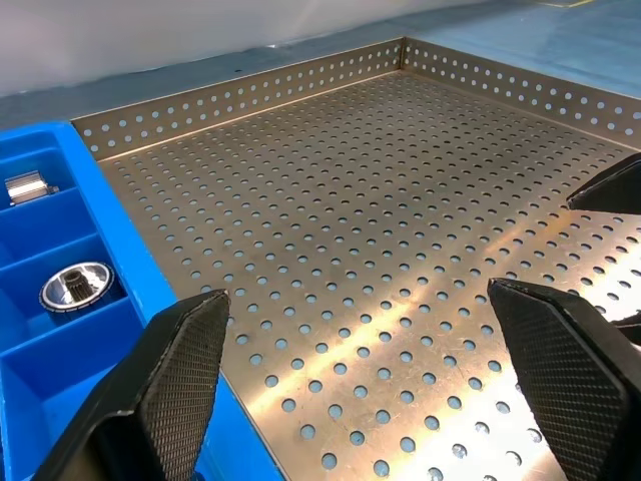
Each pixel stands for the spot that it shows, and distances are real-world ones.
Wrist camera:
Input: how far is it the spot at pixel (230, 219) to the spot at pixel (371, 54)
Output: roughly 305 mm
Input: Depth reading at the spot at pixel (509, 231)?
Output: roughly 274 mm
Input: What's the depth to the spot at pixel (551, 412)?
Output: roughly 77 mm
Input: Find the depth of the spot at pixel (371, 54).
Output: roughly 466 mm
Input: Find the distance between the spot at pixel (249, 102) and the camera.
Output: roughly 400 mm
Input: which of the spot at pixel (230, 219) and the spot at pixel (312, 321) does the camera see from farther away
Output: the spot at pixel (230, 219)
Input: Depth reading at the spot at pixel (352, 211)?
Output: roughly 289 mm
